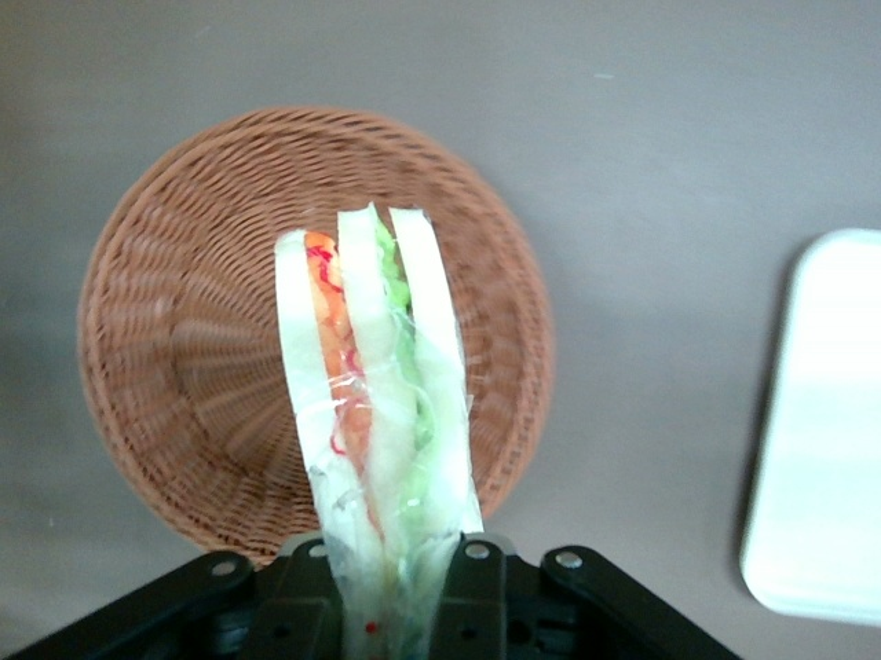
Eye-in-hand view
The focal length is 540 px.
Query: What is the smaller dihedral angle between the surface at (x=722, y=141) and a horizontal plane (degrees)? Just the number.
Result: 0
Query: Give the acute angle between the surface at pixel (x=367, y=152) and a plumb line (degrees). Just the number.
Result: 24
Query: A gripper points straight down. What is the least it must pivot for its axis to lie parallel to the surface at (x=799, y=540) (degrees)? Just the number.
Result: 89
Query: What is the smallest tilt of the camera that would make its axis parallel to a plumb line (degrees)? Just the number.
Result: 8
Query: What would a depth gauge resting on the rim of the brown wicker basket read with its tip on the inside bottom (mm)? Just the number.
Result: 45
